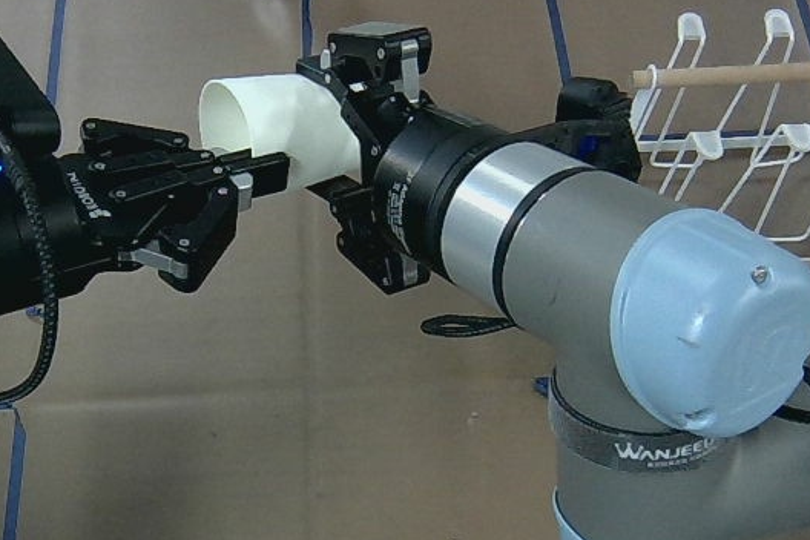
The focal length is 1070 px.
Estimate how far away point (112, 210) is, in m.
0.527
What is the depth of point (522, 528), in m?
0.829
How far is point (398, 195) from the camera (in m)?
0.510
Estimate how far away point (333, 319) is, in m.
0.911
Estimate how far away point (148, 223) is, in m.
0.526
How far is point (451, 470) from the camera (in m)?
0.854
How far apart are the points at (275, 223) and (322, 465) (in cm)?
23.4
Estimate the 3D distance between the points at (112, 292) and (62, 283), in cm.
42.7
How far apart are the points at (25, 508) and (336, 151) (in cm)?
42.2
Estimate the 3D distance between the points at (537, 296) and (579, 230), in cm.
3.1
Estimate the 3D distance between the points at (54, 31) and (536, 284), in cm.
78.1
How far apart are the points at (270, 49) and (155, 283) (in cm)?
27.7
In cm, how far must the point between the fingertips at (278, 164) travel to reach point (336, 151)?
3.3
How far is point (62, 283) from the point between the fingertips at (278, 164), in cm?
14.5
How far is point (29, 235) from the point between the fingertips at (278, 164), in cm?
15.7
